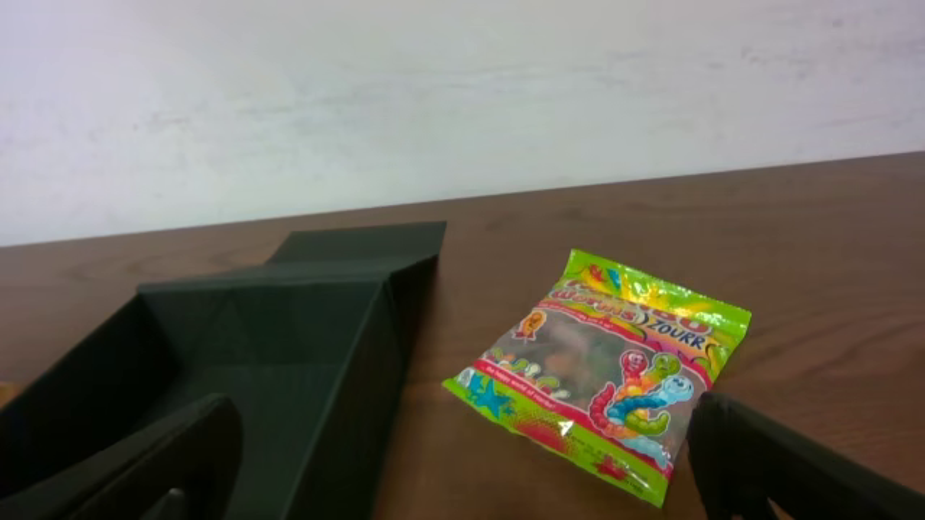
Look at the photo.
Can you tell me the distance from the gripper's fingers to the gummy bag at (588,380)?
8.4 inches.
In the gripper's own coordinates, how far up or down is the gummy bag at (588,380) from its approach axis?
Down by 4.6 inches.
